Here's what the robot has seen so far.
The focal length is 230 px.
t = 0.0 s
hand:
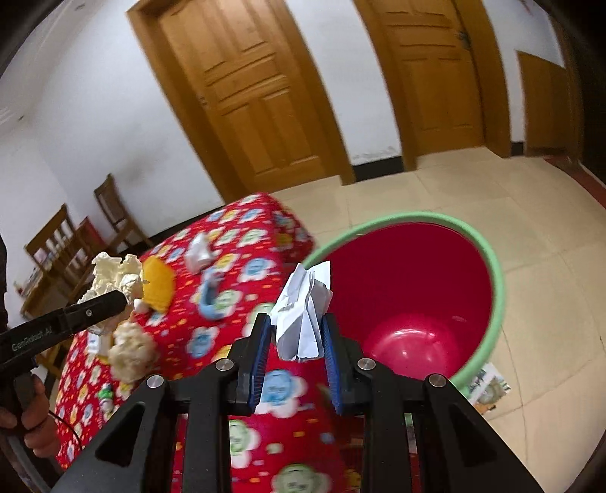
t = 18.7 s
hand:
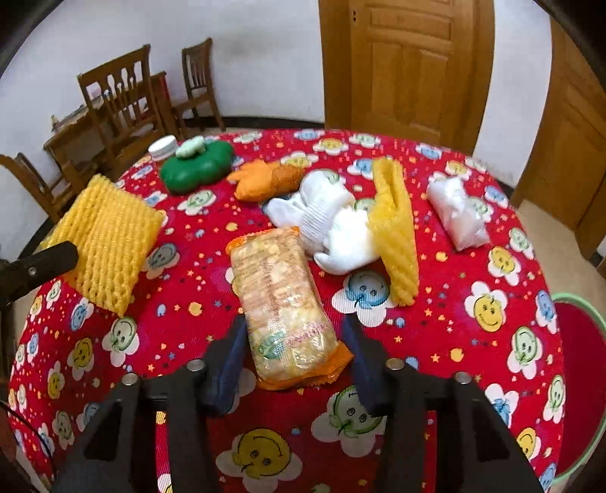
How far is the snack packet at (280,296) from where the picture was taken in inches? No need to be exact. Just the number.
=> 4
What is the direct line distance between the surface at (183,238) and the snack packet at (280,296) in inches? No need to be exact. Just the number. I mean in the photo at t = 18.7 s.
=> 5
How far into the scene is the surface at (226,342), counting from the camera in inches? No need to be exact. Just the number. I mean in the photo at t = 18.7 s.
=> 4
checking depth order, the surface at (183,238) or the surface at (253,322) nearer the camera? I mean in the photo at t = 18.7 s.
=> surface at (253,322)
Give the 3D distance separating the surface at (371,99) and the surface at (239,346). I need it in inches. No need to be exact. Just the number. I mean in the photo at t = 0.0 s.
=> 59
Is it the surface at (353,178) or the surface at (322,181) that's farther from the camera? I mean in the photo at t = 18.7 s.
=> surface at (353,178)
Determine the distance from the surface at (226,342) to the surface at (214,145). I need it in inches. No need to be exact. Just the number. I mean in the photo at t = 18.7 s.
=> 9
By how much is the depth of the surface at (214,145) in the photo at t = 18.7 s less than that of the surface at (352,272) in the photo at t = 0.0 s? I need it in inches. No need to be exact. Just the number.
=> 4
